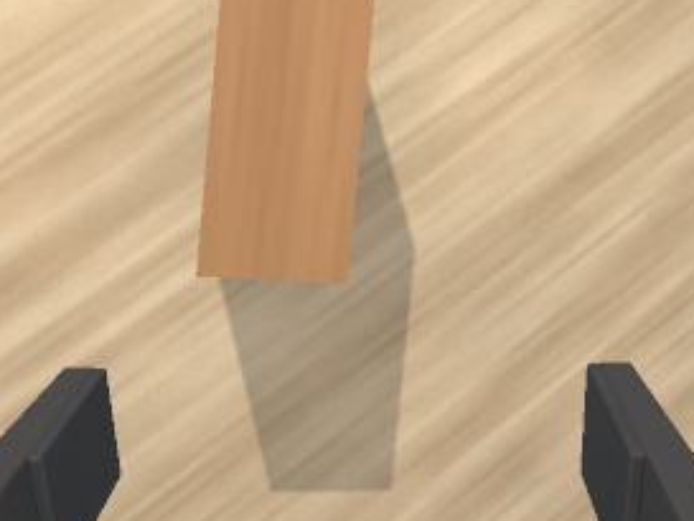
Depth check: which is nearer the camera, pixel (359,217) or the block seen at (285,125)? -> the block seen at (285,125)
how far past pixel (49,108) is pixel (283,400), depth-wise
A rough figure will do. -> roughly 1 in
distance from camera to pixel (644,11)? A rough figure will do. -> roughly 7 in
Between the block seen at (285,125) and pixel (283,400), how far is it? A rough figure will do. -> roughly 3 in
